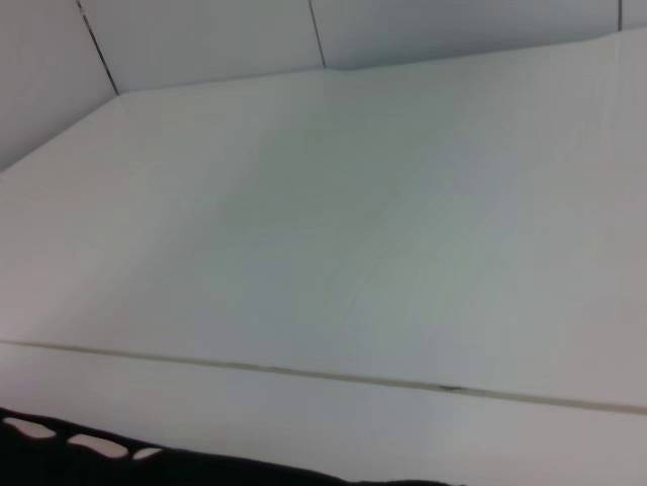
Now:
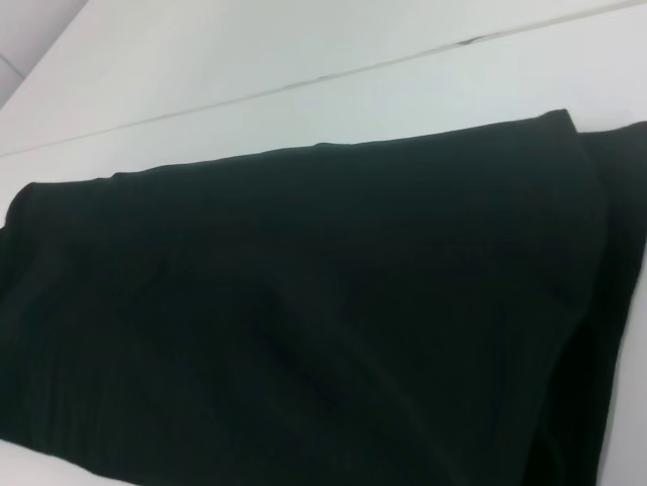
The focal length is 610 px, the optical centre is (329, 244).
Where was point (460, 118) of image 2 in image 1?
out of view
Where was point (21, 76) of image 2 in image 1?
out of view
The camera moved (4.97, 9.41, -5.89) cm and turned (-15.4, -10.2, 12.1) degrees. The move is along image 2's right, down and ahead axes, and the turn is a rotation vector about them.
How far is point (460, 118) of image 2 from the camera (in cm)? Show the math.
Match in image 1: out of view, so can't triangulate
Depth ≈ 34.8 cm
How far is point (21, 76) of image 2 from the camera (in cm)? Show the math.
Match in image 1: out of view, so can't triangulate
Depth ≈ 93.0 cm
